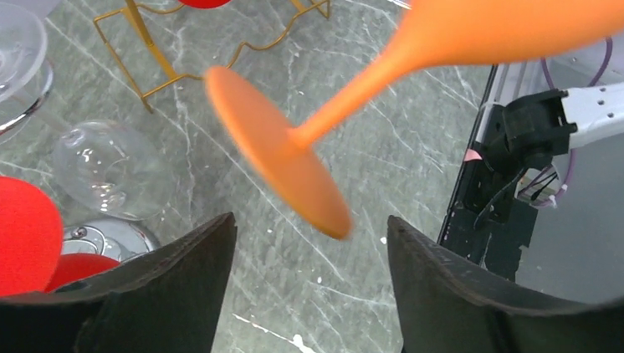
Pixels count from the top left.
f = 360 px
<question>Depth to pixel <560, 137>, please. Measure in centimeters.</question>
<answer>41.1 centimeters.</answer>
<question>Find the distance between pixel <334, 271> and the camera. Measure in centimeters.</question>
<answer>About 48.9 centimeters.</answer>
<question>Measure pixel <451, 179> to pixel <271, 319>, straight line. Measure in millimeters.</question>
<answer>Around 334 millimeters, point to point.</answer>
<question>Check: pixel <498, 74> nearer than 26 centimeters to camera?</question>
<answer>no</answer>
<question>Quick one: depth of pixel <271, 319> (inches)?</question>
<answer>It's 18.2 inches away.</answer>
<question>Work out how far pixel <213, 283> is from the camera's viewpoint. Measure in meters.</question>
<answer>That's 0.120 meters.</answer>
